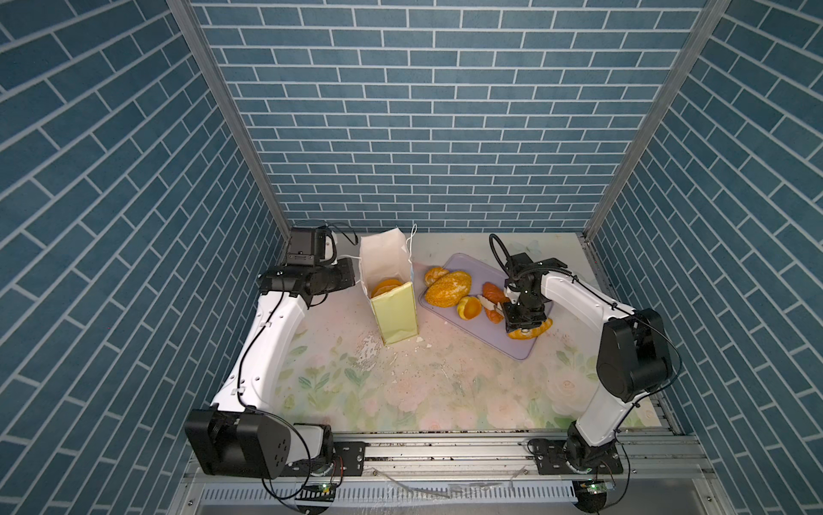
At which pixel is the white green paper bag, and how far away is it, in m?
(385, 255), 0.932 m
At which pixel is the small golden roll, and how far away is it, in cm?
(432, 276), 104.3 cm
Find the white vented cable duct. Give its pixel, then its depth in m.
(350, 494), 0.712 m
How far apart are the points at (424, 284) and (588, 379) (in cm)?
55.8
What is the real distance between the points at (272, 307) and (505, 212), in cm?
93.5
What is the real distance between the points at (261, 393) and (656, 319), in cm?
59.0
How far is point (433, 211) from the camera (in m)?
1.21
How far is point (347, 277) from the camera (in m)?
0.70
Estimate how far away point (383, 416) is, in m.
0.82
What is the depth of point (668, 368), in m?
0.50
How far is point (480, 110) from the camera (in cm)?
91.2
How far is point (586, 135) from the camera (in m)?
0.97
